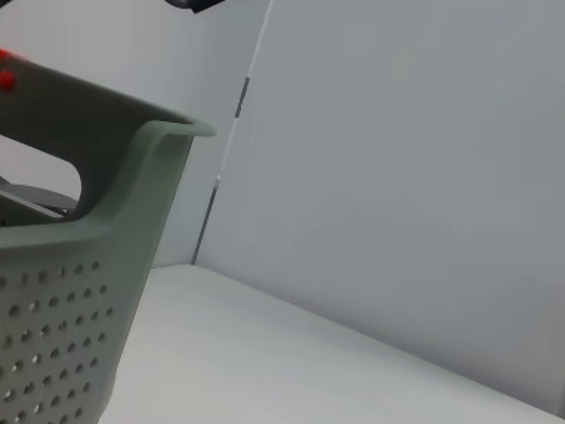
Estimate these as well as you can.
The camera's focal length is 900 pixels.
**please estimate depth for the point at (351, 191)
No need to be exact.**
36 in.

**What's the distance from my viewpoint to the point at (388, 14)? No need to be exact.**
35 in.

**Let me know the depth of the point at (17, 65). No need to be exact.**
17 in.

**Would the point at (167, 136) be more than 9 in from the camera in this shot? Yes or no?**
Yes.

**Report the depth value at the point at (315, 380). No need to be exact.**
28 in.

**How far does the point at (39, 84) lie from the point of view of this shot? No need to be exact.**
16 in.

